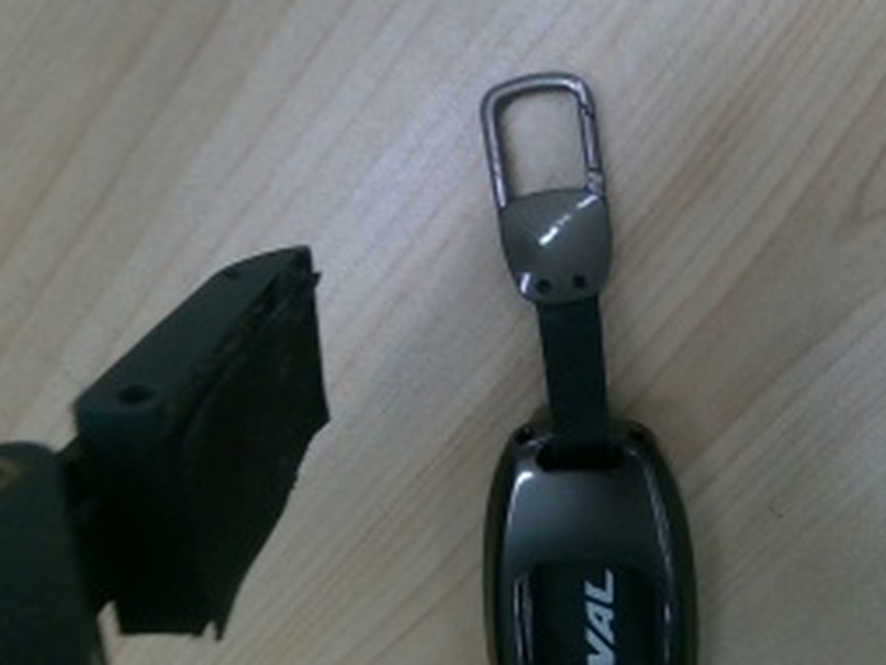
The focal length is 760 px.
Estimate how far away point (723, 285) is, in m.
0.148
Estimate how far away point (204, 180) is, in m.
0.158
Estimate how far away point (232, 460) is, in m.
0.075
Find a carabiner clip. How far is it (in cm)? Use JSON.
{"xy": [551, 218], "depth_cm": 14.2}
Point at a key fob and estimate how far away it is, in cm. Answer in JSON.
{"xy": [586, 565], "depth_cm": 14.3}
